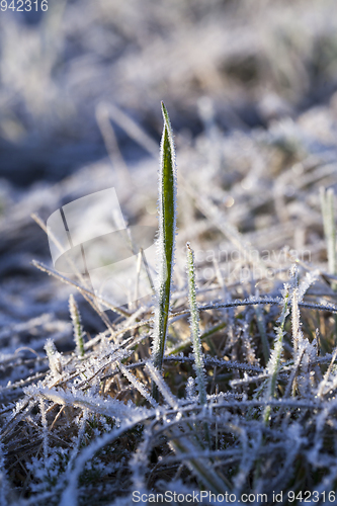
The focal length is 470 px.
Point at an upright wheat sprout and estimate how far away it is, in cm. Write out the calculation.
Position in the image: (164, 240)
Edge pixels: (156, 396), (162, 102)
Size in pixels = √((162 - 156)² + (396 - 102)²) = 294 px
Actual size ≈ 10.0 cm
Distance from the camera = focal length · actual size / size in pixels = 470 · 10.0 / 294 = 16.0 cm
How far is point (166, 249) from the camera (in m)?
0.163
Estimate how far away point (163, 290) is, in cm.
17.0
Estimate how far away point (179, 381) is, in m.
0.213
